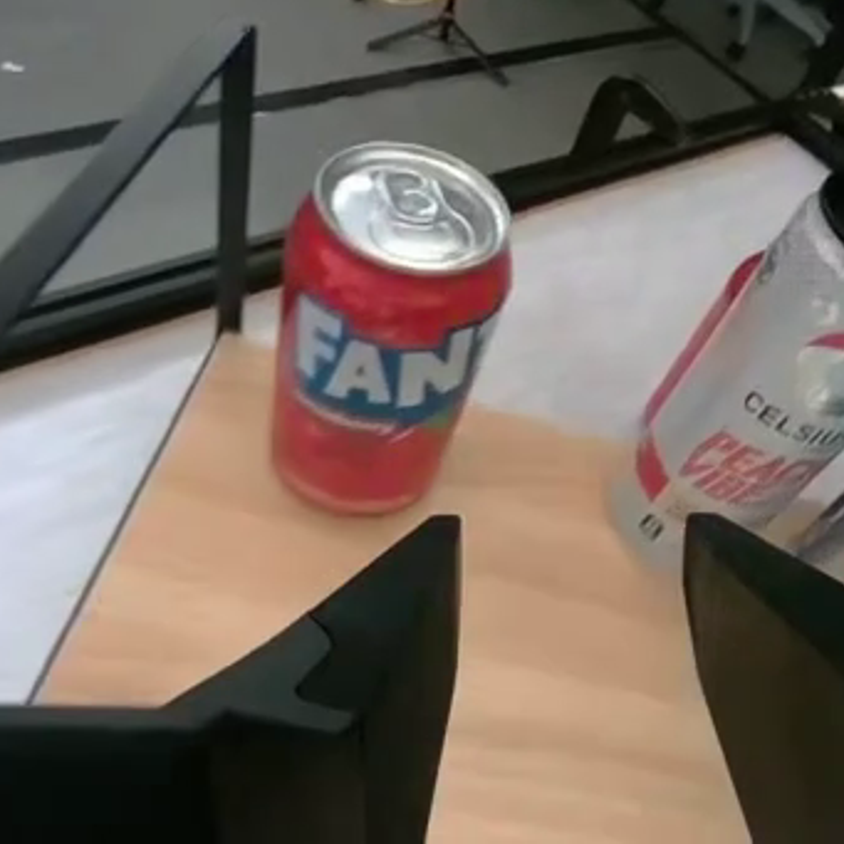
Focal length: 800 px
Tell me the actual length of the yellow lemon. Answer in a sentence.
I can't tell, because I don't see any yellow lemon.
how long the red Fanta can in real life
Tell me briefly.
Roughly 12.4 cm.
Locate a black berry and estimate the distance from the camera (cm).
I don't see a black berry.
